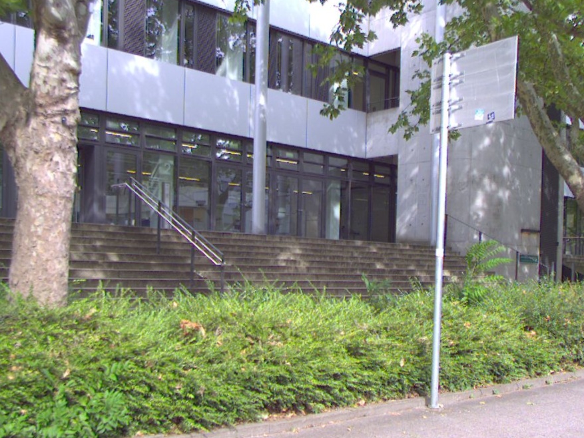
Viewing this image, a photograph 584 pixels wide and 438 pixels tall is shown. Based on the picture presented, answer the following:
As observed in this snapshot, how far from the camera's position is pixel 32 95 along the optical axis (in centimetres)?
483

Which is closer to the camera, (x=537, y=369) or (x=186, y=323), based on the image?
(x=186, y=323)

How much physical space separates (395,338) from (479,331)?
1729 mm

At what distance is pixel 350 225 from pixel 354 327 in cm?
2121

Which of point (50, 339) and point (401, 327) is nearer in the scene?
point (50, 339)

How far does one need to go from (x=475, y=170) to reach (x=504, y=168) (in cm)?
117

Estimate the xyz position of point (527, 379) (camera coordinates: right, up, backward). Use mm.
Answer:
(2908, -1910, -8104)

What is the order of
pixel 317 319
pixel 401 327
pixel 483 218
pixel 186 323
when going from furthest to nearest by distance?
pixel 483 218 > pixel 401 327 > pixel 317 319 > pixel 186 323

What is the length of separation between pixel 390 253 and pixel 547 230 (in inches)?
345

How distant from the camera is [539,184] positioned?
24.1 meters

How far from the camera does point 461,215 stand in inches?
875

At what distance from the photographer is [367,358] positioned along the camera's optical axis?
6.48 meters

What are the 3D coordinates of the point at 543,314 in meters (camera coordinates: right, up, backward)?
(3.48, -1.28, -9.13)

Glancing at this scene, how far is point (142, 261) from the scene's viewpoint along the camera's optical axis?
498 inches

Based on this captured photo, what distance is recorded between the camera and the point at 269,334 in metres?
6.16

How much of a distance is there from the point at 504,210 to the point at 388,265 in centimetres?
686

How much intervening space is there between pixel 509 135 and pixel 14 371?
831 inches

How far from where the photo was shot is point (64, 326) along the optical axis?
192 inches

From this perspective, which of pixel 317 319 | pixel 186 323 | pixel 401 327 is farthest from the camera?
pixel 401 327

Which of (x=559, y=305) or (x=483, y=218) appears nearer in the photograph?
(x=559, y=305)

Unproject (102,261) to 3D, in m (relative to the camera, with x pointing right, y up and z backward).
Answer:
(-3.50, -0.75, -12.10)

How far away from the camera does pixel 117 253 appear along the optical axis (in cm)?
1265

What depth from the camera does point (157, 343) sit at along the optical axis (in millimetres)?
5245
